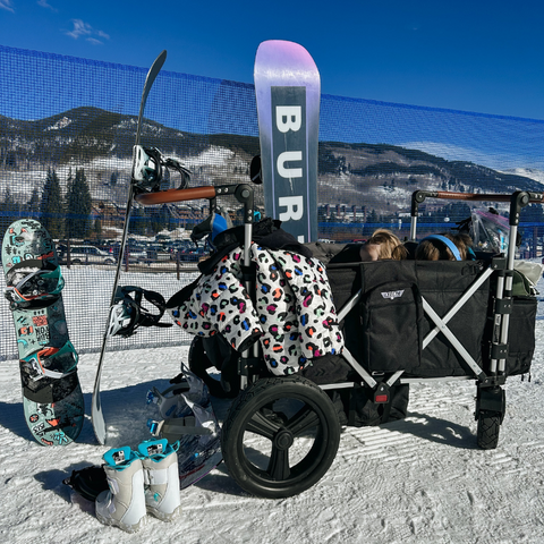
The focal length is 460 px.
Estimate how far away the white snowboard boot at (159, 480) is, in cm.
178.8
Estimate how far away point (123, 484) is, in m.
1.716
